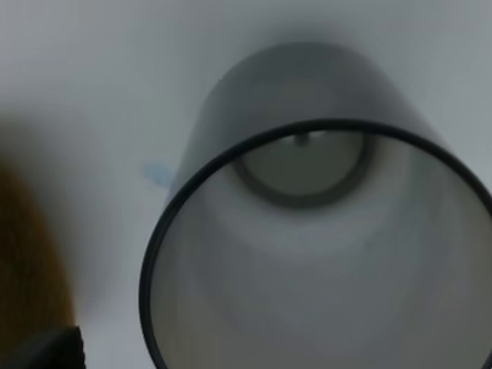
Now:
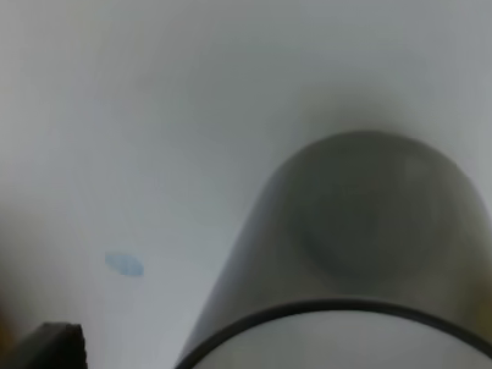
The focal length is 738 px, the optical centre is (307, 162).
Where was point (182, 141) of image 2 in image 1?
[223, 62]
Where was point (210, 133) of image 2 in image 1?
[250, 57]
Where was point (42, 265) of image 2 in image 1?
[82, 170]
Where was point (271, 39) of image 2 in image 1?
out of view
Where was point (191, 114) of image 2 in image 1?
[234, 37]
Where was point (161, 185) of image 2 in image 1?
[200, 103]
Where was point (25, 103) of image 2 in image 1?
[81, 12]
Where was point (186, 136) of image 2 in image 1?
[227, 58]
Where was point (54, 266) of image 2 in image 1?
[94, 172]
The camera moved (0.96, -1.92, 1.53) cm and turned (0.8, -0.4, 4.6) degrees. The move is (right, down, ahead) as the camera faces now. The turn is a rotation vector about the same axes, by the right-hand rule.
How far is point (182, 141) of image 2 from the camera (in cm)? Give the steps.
In image 1: (223, 62)
Lens distortion: small
With the camera's turn undone = (223, 62) rotated by (-0.8, 0.4, -4.6) degrees = (221, 79)
Disparity in y = 79 - 141 = -62 px
Pixels from centre = 79 - 162 = -83 px
Depth = (focal length * move down - pixels from centre * move ahead) / disparity = (738 * (-1.92) - (-83) * 1.53) / (-62) = (-1416.96 - (-126.99)) / (-62) = -1289.97 / (-62) = 20.8 cm
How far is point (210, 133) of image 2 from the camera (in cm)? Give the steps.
In image 1: (250, 57)
Lens distortion: small
With the camera's turn undone = (250, 57) rotated by (-0.8, 0.4, -4.6) degrees = (247, 72)
Disparity in y = 72 - 133 = -61 px
Pixels from centre = 72 - 162 = -90 px
Depth = (focal length * move down - pixels from centre * move ahead) / disparity = (738 * (-1.92) - (-90) * 1.53) / (-61) = (-1416.96 - (-137.7)) / (-61) = -1279.26 / (-61) = 21.0 cm
